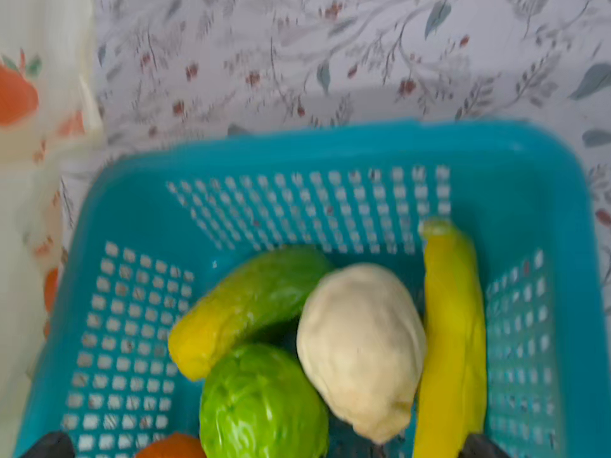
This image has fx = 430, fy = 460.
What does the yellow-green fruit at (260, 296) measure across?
about 3.9 cm
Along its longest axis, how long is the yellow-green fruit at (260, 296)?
about 11.8 cm
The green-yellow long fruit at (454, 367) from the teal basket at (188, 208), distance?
about 18.2 cm
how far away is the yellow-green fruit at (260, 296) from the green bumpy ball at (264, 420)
about 7.3 cm
